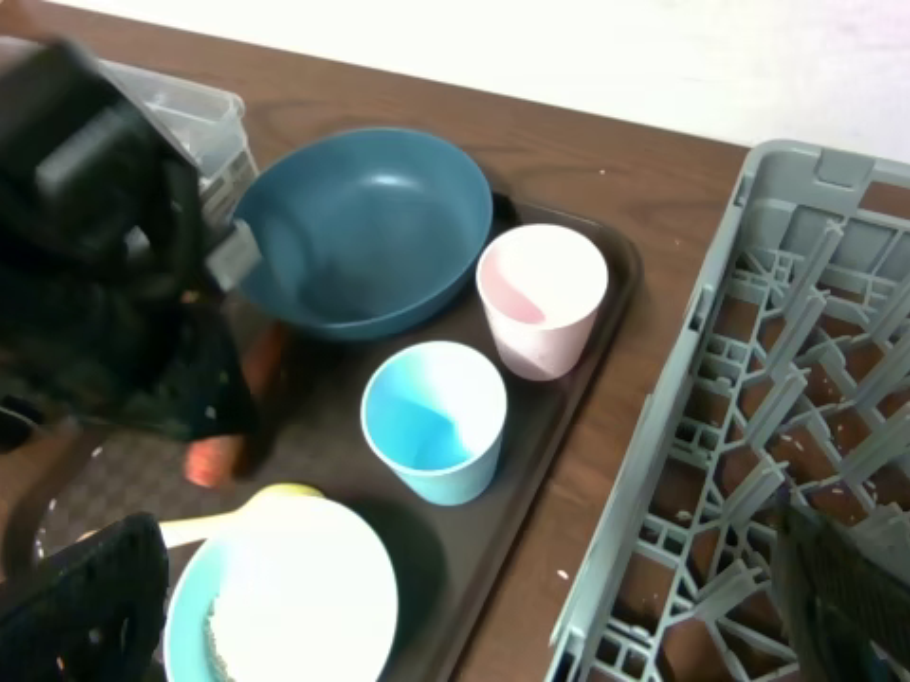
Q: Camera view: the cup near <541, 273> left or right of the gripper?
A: right
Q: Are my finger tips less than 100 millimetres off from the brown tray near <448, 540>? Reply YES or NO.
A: NO
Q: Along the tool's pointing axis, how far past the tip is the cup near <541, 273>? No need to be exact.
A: 299 millimetres
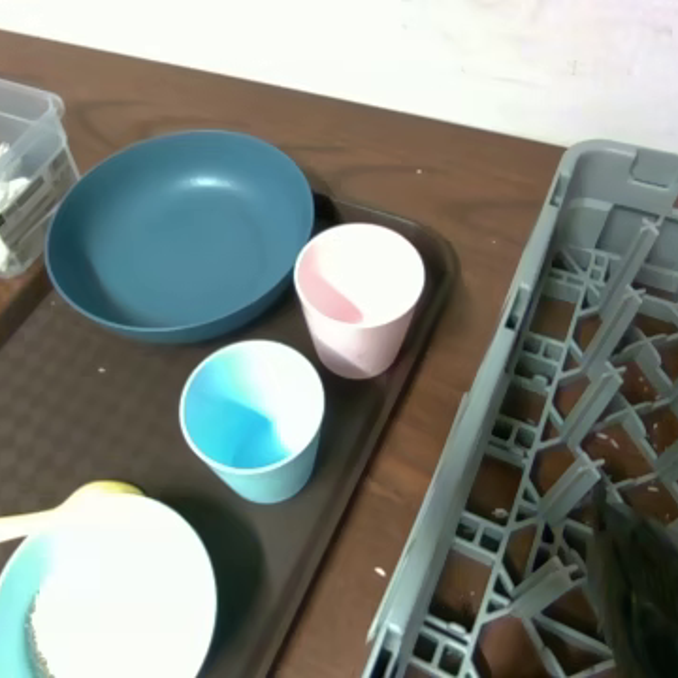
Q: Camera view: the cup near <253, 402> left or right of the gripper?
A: left
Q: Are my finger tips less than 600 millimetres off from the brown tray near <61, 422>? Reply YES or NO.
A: YES
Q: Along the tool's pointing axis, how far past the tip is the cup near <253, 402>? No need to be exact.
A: 245 millimetres
